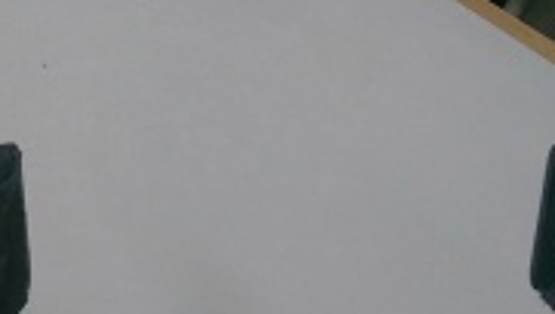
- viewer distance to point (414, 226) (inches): 10.0
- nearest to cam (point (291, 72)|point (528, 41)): point (291, 72)
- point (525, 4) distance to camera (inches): 65.9
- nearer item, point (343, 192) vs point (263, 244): point (263, 244)
